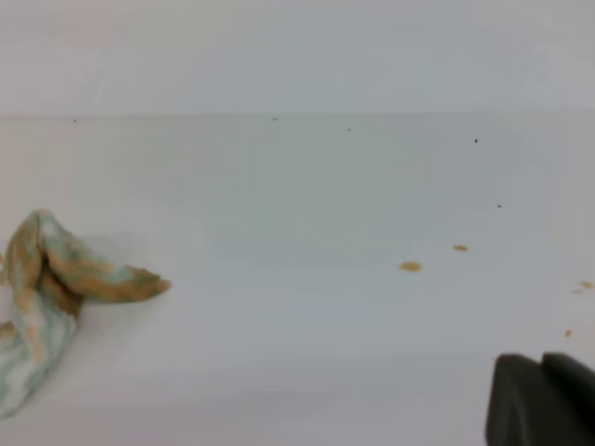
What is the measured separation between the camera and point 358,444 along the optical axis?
0.970 feet

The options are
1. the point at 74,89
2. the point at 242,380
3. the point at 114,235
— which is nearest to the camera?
the point at 242,380

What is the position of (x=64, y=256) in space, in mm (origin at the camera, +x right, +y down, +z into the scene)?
(-127, 18, 329)

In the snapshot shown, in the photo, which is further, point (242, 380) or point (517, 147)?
point (517, 147)

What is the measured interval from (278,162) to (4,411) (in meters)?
0.29

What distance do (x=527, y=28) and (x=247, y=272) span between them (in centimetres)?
37.1

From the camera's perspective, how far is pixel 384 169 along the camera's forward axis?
52.0 centimetres

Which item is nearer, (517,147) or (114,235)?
(114,235)

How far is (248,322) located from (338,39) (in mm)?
307

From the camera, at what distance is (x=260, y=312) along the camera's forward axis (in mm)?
363

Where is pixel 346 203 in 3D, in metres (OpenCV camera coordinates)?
(0.038, -0.015, 0.472)

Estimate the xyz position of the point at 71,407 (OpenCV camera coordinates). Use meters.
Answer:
(-0.110, 0.090, 0.294)

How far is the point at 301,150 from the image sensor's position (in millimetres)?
535

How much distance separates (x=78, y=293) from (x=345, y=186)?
23.1 cm

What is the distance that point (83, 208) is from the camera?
0.43 m

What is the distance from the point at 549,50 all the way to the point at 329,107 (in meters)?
0.21

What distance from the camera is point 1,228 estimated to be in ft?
1.32

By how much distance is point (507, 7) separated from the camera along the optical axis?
1.830 feet

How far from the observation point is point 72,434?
0.924ft

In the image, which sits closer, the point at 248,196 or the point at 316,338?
the point at 316,338

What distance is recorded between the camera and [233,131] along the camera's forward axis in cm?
55.1

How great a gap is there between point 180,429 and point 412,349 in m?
0.14

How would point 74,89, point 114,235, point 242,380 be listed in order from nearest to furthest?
point 242,380 < point 114,235 < point 74,89
